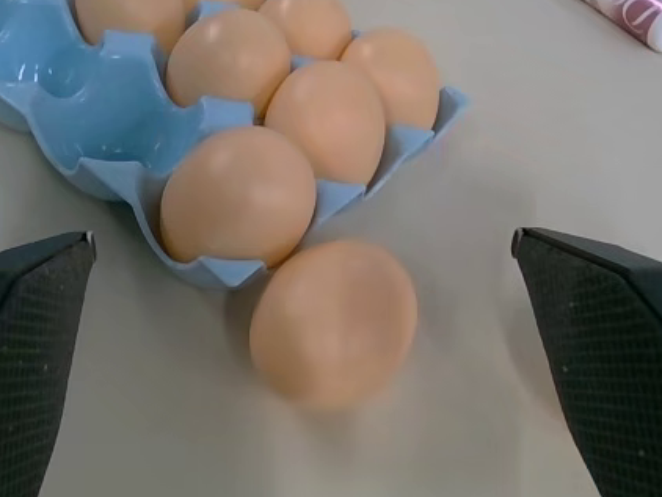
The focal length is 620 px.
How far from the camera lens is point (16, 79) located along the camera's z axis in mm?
214

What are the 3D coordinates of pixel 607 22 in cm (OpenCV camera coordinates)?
(19.8, -16.3, 45.3)

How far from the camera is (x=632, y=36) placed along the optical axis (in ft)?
1.45

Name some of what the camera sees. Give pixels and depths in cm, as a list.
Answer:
- smooth tan-orange loose egg [331,320]: 14.6 cm

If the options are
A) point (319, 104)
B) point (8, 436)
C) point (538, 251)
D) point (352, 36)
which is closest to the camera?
point (8, 436)

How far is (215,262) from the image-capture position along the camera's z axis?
0.16 m

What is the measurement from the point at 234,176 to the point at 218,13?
0.09 metres

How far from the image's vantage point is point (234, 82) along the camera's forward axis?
0.686 feet

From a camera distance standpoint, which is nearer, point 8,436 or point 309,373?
point 8,436

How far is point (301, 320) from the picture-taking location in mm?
145

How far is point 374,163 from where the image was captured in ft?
0.69

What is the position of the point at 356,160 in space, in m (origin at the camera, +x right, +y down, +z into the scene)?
(0.008, -0.029, 0.204)

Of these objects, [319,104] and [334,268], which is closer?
[334,268]

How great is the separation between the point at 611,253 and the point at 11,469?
8.0 cm

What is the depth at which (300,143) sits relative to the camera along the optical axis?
0.20 m

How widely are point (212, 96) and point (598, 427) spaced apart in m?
0.17

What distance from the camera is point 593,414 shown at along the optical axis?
84 mm

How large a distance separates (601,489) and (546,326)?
0.03 meters
